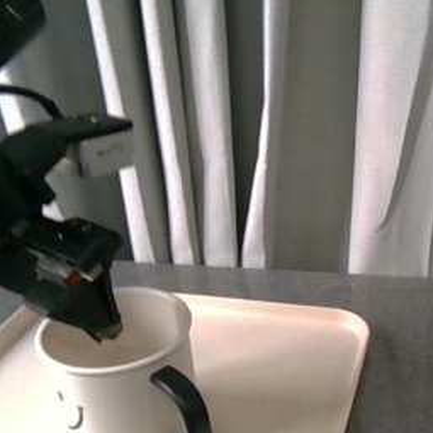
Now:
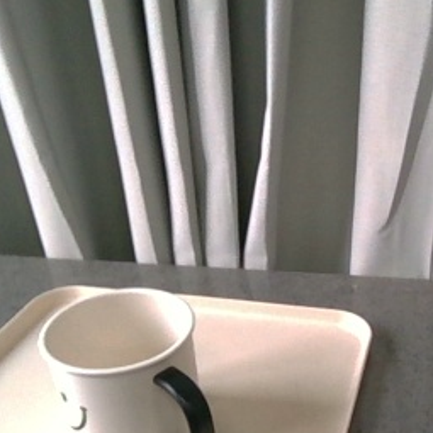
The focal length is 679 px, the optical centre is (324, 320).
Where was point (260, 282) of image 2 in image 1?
[258, 281]
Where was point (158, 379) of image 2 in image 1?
[155, 378]
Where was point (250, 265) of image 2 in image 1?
[248, 264]
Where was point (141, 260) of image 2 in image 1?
[139, 259]
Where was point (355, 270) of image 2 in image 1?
[353, 269]
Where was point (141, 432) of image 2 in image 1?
[138, 431]
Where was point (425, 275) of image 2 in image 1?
[423, 274]
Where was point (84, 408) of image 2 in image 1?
[80, 407]
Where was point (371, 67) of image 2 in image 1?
[368, 65]
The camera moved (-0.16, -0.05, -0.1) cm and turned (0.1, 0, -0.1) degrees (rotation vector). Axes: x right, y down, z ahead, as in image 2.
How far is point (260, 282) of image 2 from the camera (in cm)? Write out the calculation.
In image 1: (258, 281)
Lens distortion: small
With the camera's turn undone = (258, 281) rotated by (-0.1, 0, 0.1) degrees = (258, 282)
Shift in x = 258 − 260 = -2 px, too small to triangulate
Depth by eye ≈ 64.6 cm
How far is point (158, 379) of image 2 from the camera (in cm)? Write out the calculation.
In image 1: (155, 378)
Lens distortion: small
With the camera's turn undone = (155, 378) rotated by (-0.1, 0, 0.1) degrees = (155, 379)
Shift in x = 155 − 158 = -3 px, too small to triangulate
Depth by eye ≈ 39.4 cm
